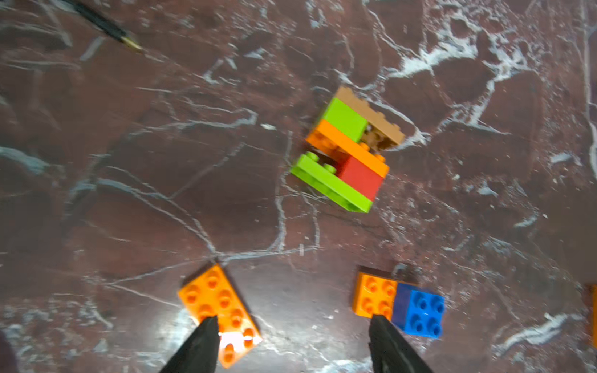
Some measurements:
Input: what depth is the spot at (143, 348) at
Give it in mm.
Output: 171
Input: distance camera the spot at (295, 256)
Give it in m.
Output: 0.202
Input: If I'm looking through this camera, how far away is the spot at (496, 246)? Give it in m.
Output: 0.256
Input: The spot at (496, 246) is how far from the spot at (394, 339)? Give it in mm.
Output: 250
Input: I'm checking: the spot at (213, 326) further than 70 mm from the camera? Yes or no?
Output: yes
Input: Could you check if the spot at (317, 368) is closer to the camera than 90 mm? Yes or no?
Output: no
